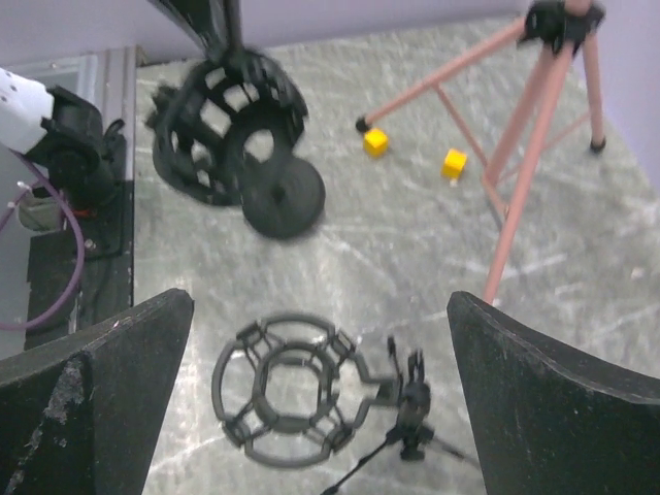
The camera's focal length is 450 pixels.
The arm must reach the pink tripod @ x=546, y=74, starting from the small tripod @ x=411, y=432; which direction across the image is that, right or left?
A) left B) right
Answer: B
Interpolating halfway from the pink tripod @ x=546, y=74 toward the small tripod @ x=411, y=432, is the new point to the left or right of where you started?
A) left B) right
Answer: A
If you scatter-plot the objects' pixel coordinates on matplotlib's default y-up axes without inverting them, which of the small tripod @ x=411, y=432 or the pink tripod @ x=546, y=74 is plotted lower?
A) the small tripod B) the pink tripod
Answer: B
